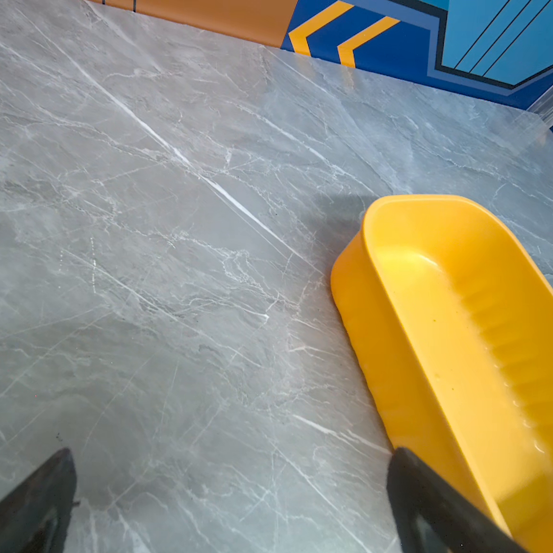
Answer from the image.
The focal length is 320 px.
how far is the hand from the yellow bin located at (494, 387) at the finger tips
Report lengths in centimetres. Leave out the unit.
28.7

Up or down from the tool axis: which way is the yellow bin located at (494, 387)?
down

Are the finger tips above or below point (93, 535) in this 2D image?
above

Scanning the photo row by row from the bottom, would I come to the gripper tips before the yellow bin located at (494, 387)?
yes

